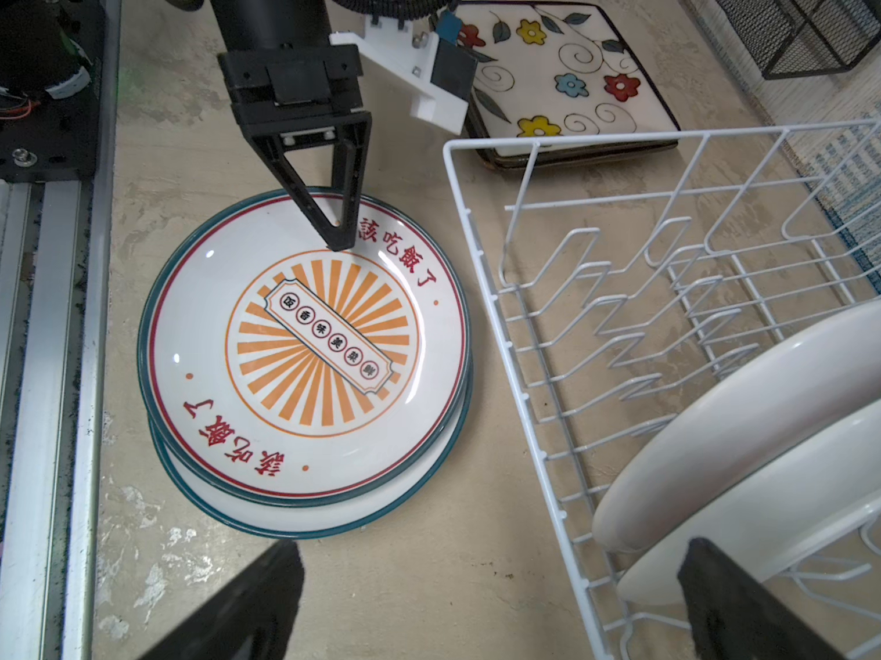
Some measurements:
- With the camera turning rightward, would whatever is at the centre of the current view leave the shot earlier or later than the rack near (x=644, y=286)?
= earlier
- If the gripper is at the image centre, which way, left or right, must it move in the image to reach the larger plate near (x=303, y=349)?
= left
